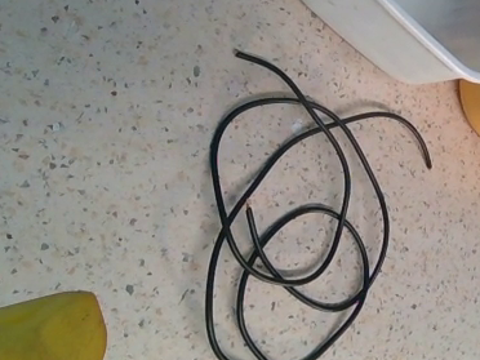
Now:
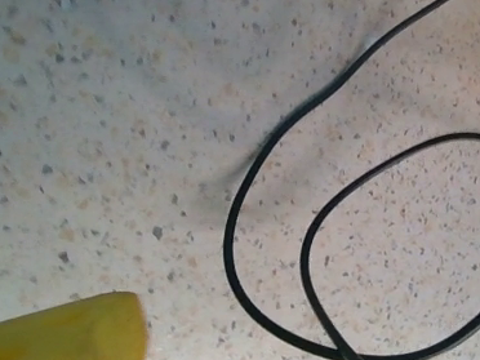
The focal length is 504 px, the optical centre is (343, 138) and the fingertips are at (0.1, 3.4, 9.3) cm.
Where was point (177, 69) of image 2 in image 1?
[140, 164]
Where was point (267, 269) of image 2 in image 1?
[222, 314]
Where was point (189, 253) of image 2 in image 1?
[155, 304]
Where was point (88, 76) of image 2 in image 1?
[73, 176]
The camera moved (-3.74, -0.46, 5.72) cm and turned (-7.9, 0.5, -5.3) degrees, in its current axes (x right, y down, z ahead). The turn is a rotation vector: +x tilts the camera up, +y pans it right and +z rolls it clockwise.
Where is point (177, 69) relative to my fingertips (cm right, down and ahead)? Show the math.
Match in image 1: (140, 164)
Lens distortion: small
With the camera's turn undone = (140, 164) rotated by (7.9, -0.5, 5.3) degrees = (136, 75)
Parallax in x = 136 - 177 = -41 px
Pixels from centre = 136 - 343 = -207 px
Depth = (focal length · move right - pixels from centre · move ahead) / parallax = (504 · (-3.74) - (-207) · 5.72) / (-41) = (-1884.96 - (-1184.04)) / (-41) = -700.92 / (-41) = 17.1 cm
Right of the camera = (x - centre x) · depth / focal length = (177 - 343) · 17.1 / 504 = -5.6 cm
Down from the camera = (y - centre y) · depth / focal length = (69 - 138) · 17.1 / 504 = -2.3 cm
Offset = (right, down, depth) - fingertips = (-5.6, -2.3, 17.1) - (0.1, 3.4, 9.3) = (-5.7, -5.7, 7.8) cm
Is that point where the fingertips would close? no
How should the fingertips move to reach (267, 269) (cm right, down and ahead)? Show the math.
Match in image 1: (222, 314)
Lens distortion: small
With the camera's turn undone = (222, 314) rotated by (7.9, -0.5, 5.3) degrees = (210, 228)
Parallax in x = 210 - 267 = -57 px
Pixels from centre = 210 - 343 = -133 px
Depth = (focal length · move right - pixels from centre · move ahead) / parallax = (504 · (-3.74) - (-133) · 5.72) / (-57) = (-1884.96 - (-760.76)) / (-57) = -1124.2 / (-57) = 19.7 cm
Right of the camera = (x - centre x) · depth / focal length = (267 - 343) · 19.7 / 504 = -3.0 cm
Down from the camera = (y - centre y) · depth / focal length = (269 - 138) · 19.7 / 504 = 5.1 cm
Offset = (right, down, depth) - fingertips = (-3.0, 5.1, 19.7) - (0.1, 3.4, 9.3) = (-3.1, 1.7, 10.4) cm
Is that point where the fingertips would close? no
